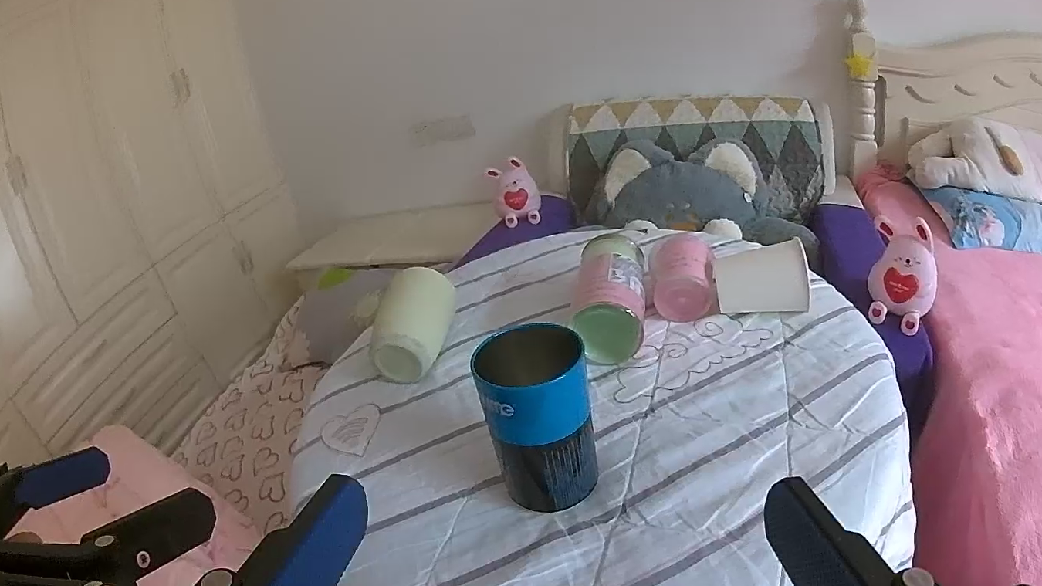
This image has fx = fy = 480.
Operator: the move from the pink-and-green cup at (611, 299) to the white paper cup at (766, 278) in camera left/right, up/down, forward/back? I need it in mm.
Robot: 146 millimeters to the right, 23 millimeters up, 14 millimeters forward.
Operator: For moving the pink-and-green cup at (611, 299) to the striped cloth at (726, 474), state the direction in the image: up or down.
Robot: Down.
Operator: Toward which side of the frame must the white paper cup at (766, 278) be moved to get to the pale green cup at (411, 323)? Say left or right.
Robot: Left.
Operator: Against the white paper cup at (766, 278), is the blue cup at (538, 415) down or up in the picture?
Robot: Down.
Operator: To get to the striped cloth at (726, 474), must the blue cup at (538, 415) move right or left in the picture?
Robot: Right.
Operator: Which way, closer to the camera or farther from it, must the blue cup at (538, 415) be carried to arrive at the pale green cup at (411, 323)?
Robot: Farther.
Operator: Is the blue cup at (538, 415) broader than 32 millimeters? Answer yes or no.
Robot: Yes.
